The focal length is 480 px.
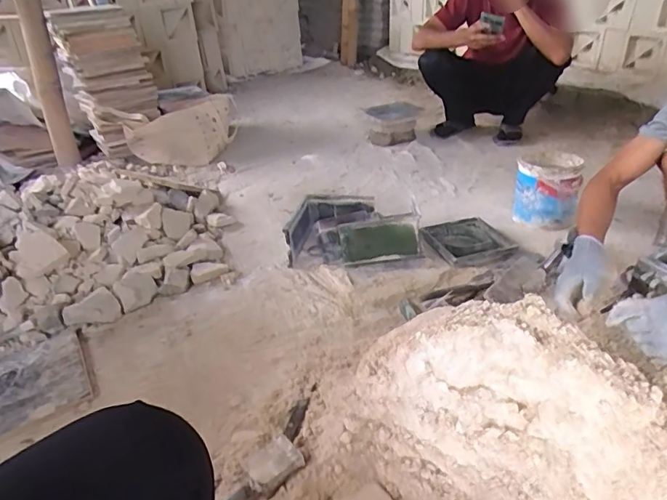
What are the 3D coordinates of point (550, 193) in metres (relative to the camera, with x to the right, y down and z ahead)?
(0.603, -0.157, 1.342)

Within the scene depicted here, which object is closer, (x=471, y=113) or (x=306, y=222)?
(x=306, y=222)

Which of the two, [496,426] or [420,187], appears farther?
[420,187]

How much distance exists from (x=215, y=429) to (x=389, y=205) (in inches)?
41.81

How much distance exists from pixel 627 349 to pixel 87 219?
1.365 m

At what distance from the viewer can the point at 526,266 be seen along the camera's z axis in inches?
45.68

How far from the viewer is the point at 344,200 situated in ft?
4.569

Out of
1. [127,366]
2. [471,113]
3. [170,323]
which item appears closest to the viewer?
[127,366]

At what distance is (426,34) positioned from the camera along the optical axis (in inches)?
77.21

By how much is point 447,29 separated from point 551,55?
0.426 metres

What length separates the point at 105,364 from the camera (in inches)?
40.23

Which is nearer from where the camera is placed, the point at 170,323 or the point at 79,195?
the point at 170,323

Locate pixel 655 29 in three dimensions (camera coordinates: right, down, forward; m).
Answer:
(1.465, -1.005, 2.197)

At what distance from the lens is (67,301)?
1.156 meters

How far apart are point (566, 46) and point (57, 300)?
5.967 ft

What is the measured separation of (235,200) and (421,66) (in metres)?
1.033

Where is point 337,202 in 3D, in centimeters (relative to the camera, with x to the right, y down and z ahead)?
(1.2, -13.8, 140.4)

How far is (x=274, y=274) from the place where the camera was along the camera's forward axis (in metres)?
1.278

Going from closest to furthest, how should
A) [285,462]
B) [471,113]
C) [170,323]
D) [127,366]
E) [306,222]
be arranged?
[285,462], [127,366], [170,323], [306,222], [471,113]

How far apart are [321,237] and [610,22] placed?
2028 mm

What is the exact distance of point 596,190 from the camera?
1002mm

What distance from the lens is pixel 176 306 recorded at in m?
1.180

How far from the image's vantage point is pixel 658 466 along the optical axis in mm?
618
